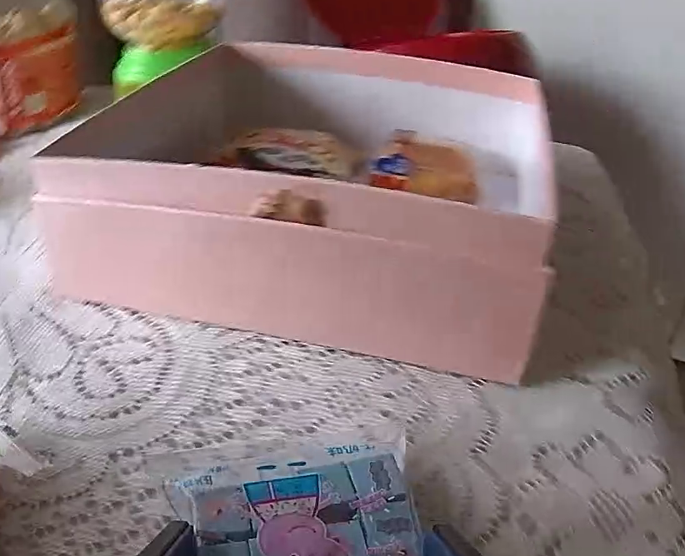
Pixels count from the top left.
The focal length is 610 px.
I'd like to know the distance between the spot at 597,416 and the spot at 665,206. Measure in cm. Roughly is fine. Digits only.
85
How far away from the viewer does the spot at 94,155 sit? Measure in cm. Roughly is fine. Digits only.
26
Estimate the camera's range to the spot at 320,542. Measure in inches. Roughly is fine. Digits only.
5
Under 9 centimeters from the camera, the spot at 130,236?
Nope
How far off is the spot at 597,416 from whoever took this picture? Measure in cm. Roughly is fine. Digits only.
21
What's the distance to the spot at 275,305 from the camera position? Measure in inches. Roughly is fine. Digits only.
9
